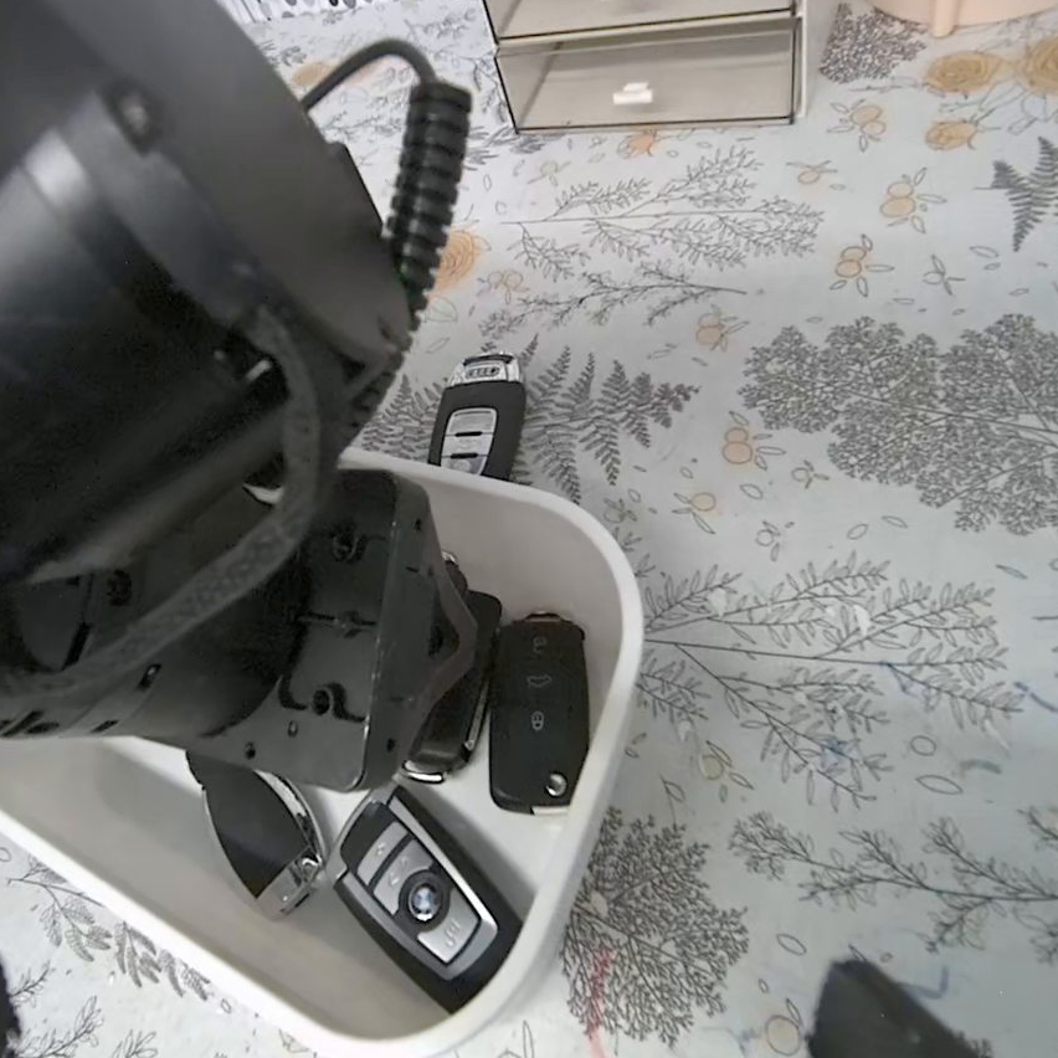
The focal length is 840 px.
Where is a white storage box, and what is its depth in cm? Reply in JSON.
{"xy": [558, 559], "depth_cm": 29.3}
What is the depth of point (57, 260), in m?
0.08
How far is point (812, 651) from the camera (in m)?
0.28
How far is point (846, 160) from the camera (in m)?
0.38
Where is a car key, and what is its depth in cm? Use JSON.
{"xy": [416, 890], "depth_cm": 27.1}
